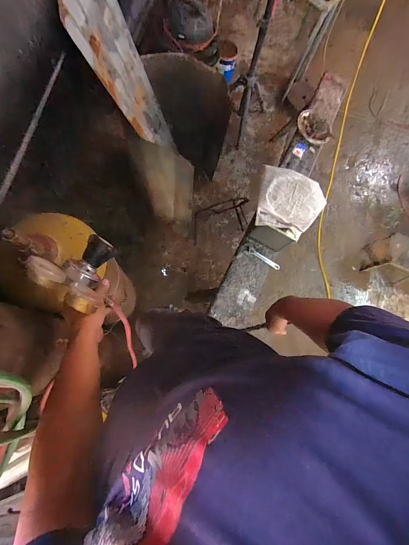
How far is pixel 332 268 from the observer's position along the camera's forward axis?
1.66 metres

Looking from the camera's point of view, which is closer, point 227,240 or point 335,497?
point 335,497

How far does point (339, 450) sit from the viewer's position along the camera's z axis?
15.3cm

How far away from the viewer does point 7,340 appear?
414 mm

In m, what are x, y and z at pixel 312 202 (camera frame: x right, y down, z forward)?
(0.441, -0.286, 1.054)

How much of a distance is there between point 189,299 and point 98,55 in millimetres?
1114

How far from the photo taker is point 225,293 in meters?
1.13

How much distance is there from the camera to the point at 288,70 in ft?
5.92

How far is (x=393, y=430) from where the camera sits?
147 millimetres

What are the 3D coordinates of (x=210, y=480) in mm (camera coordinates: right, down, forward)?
(4, 152, 185)

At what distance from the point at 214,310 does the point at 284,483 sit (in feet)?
3.07

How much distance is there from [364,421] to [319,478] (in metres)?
0.04

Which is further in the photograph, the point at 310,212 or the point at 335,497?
the point at 310,212

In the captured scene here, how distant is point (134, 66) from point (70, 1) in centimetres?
35.8

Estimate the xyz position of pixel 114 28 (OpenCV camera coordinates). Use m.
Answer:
(-0.317, -0.857, 0.932)

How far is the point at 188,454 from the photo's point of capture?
8.28 inches

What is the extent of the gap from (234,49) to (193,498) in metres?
2.23

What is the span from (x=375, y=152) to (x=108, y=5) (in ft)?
6.09

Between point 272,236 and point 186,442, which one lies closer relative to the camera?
point 186,442

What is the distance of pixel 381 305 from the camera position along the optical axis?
5.561ft

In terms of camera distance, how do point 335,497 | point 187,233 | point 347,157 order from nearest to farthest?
point 335,497 < point 187,233 < point 347,157

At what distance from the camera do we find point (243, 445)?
18.8cm

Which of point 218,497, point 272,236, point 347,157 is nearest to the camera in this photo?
point 218,497
